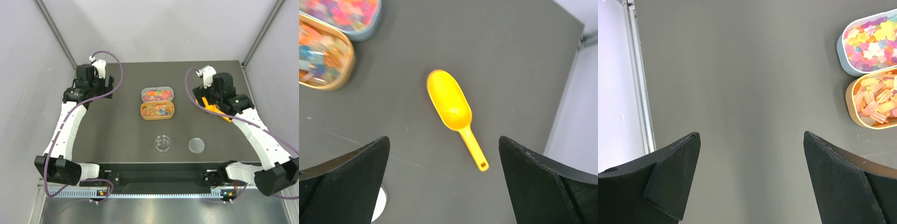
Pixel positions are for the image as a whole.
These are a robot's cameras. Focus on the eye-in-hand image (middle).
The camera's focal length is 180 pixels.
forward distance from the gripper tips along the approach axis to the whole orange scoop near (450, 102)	6 in
